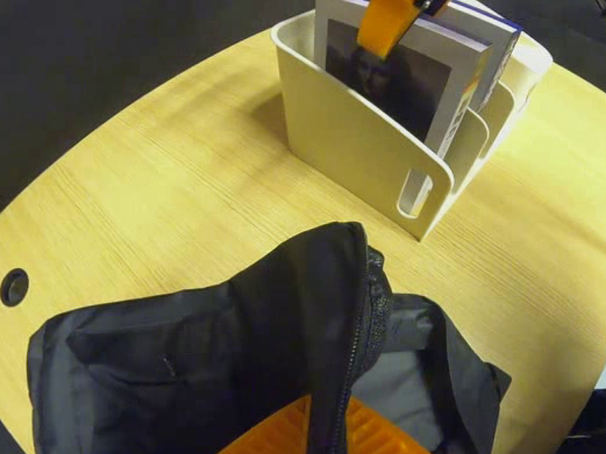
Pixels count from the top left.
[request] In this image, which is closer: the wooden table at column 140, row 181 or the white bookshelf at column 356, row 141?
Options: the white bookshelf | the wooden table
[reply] the white bookshelf
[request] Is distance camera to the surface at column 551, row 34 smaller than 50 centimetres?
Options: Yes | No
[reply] No
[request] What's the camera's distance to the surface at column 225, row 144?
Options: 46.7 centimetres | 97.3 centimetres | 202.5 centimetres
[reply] 46.7 centimetres
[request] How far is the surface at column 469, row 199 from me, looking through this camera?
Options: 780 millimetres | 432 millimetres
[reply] 432 millimetres
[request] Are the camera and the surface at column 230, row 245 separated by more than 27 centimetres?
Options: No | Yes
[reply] Yes
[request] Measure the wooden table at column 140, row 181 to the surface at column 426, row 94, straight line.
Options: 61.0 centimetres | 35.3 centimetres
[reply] 35.3 centimetres
